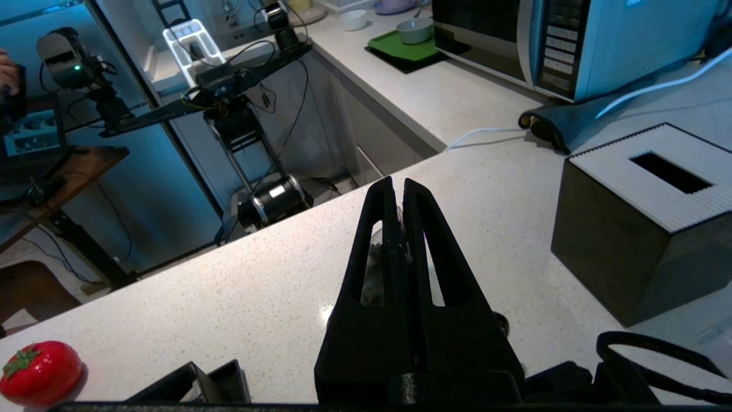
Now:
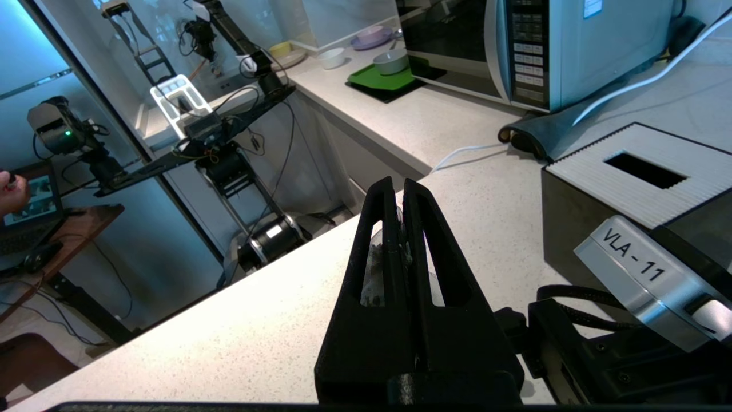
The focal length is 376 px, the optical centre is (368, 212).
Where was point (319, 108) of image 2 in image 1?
[335, 71]
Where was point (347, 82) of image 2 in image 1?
[367, 47]
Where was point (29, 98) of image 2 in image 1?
[36, 26]
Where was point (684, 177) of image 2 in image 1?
[709, 184]
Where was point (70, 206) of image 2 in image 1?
[74, 143]
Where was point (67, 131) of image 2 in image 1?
[77, 66]
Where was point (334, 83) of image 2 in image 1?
[353, 46]
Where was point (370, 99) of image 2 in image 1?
[389, 68]
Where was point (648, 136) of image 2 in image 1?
[678, 138]
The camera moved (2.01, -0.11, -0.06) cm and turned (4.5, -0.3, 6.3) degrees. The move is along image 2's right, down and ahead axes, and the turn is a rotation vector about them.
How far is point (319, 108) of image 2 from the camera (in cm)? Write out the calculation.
Match in image 1: (335, 71)
Lens distortion: small
Without the rotation = (335, 71) rotated by (-4.5, 0.3, -6.3) degrees = (325, 108)
Disparity in x = 325 - 319 = 6 px, too small to triangulate
Estimated depth ~ 140.4 cm
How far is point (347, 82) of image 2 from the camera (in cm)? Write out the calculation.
Match in image 1: (367, 47)
Lens distortion: small
Without the rotation = (367, 47) rotated by (-4.5, 0.3, -6.3) degrees = (353, 82)
Disparity in x = 353 - 347 = 6 px, too small to triangulate
Estimated depth ~ 122.9 cm
